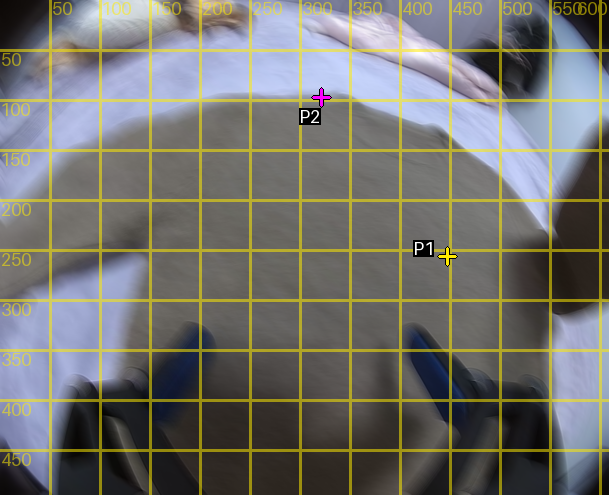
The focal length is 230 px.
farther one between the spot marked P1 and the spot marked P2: the spot marked P2
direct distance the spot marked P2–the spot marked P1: 22 cm
